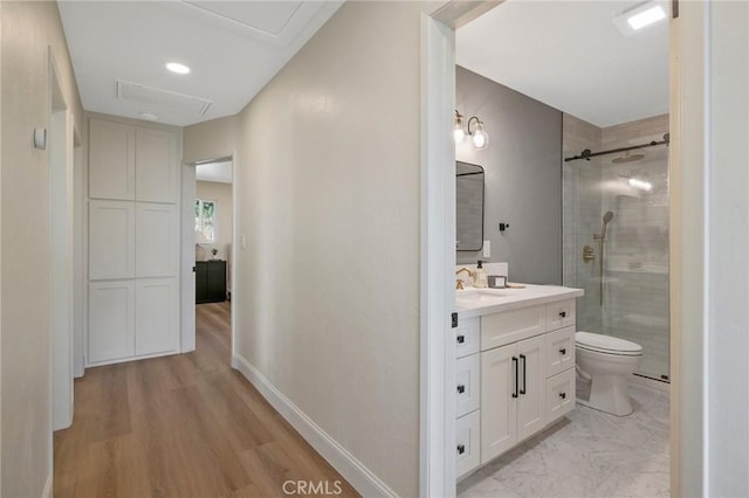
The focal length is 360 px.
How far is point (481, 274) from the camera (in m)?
2.514
